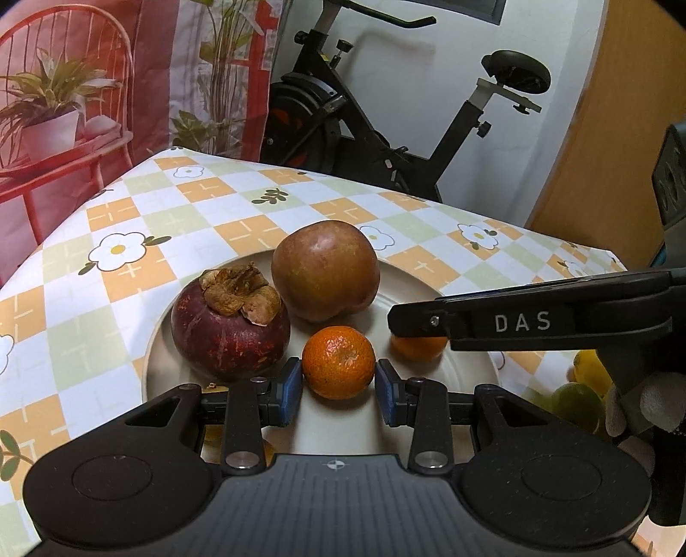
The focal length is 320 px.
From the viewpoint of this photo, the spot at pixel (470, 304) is 5.1 in away.
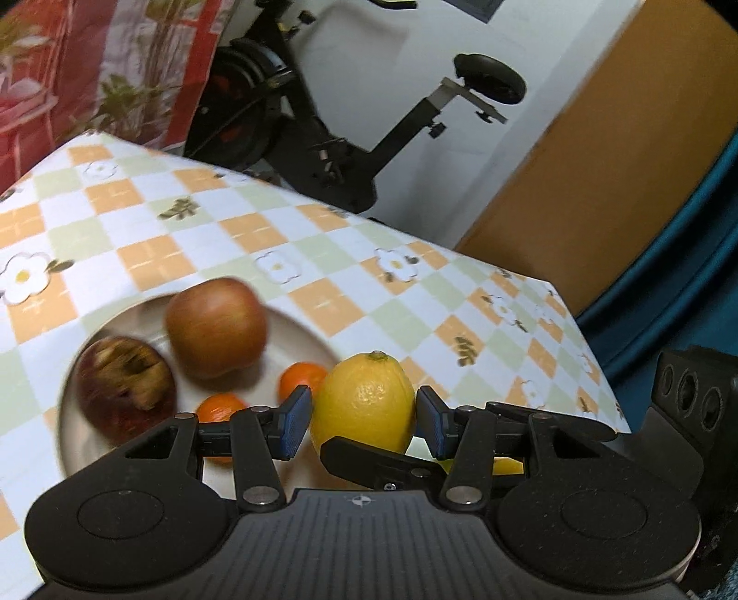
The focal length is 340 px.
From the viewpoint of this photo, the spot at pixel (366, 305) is 13.4 in away.
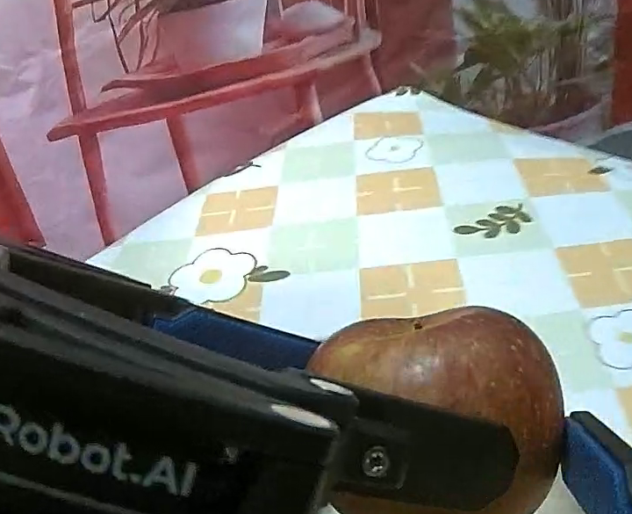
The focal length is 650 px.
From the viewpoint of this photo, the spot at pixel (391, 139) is 19.6 in away.
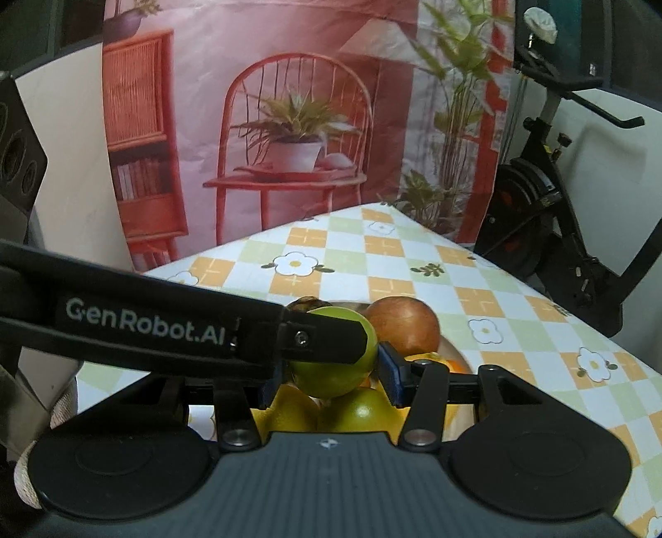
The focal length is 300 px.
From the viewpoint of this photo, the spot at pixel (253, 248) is 16.2 in away.
